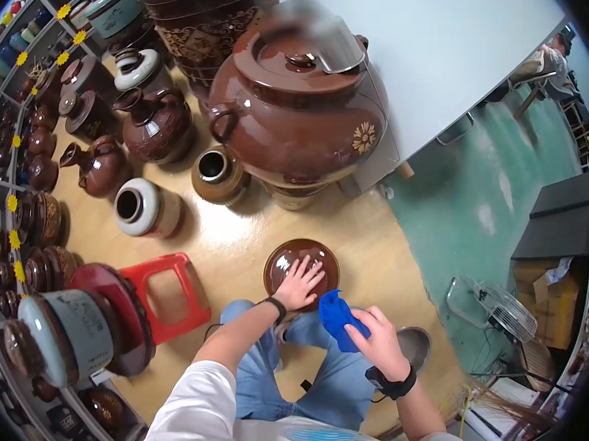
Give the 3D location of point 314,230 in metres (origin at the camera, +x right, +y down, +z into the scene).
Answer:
(0.088, 0.042, 0.984)

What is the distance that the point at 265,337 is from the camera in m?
0.590

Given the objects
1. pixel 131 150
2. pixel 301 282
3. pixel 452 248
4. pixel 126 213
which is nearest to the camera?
pixel 301 282

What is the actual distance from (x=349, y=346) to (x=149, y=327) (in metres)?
0.505

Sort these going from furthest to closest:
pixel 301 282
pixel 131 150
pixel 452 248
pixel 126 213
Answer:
pixel 452 248, pixel 131 150, pixel 126 213, pixel 301 282

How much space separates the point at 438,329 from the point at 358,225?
71.9 centimetres

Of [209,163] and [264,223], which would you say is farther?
[264,223]

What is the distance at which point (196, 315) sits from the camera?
0.824m

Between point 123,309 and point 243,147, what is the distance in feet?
1.740

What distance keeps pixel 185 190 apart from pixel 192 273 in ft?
1.253

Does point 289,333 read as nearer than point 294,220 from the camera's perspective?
Yes

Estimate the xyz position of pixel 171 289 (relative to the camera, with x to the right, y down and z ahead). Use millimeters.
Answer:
(-546, 314, 874)

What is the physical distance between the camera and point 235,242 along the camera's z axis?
958 millimetres

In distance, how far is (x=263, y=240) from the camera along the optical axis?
950 mm

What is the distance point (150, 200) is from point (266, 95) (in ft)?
1.959

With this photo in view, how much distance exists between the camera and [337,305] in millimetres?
362

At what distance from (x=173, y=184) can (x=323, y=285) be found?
825mm

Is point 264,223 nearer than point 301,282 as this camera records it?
No

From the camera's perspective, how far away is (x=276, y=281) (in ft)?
2.282

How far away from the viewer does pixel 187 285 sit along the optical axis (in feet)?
2.700

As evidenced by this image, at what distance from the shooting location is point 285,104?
35.6 cm

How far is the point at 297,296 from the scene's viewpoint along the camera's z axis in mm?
531

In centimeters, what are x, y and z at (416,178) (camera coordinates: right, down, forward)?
(56.3, -18.8, 92.0)
